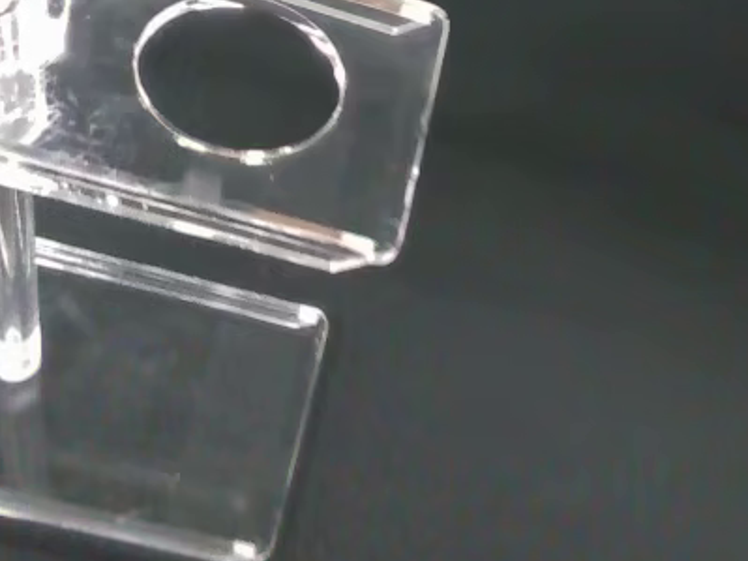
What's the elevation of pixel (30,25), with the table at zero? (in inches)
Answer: 7.5 inches
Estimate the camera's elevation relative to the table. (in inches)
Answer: 15.4 inches
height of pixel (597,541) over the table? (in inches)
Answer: 0.0 inches
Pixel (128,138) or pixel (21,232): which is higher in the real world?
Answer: pixel (128,138)
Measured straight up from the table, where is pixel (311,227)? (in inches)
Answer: 7.3 inches
